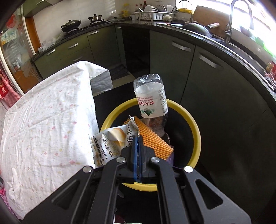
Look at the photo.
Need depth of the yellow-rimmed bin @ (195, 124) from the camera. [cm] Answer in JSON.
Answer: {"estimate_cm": 23}
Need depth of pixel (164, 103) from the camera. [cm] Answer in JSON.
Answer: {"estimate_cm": 23}
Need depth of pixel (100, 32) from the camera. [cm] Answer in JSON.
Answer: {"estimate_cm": 106}
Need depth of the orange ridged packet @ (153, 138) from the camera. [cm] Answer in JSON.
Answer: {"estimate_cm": 24}
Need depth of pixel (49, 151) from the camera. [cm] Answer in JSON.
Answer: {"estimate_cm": 16}
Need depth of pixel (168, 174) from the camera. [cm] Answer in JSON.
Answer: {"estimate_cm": 6}
